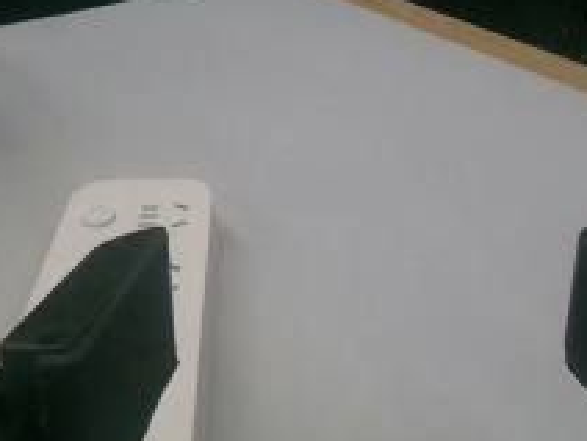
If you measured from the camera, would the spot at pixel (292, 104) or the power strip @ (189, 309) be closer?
The power strip @ (189, 309).
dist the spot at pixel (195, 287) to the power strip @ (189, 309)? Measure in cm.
About 1.1 cm.
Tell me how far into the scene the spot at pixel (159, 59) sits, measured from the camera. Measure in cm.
About 50.3 cm.
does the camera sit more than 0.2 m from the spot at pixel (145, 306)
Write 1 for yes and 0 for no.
0
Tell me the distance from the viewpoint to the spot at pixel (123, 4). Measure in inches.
About 24.1 in.
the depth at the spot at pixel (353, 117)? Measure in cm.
About 42.8 cm.
